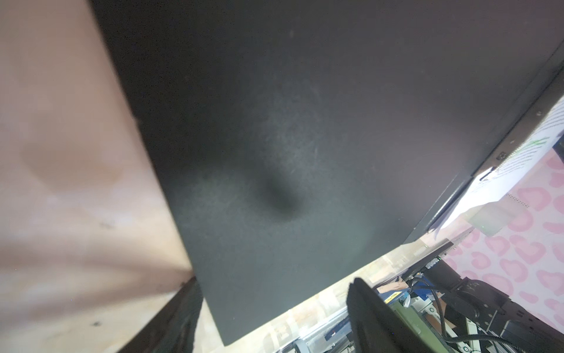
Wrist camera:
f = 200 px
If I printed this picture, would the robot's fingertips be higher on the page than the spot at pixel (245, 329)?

yes

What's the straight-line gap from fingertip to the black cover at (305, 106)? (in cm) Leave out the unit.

7.9

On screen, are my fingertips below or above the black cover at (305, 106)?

below

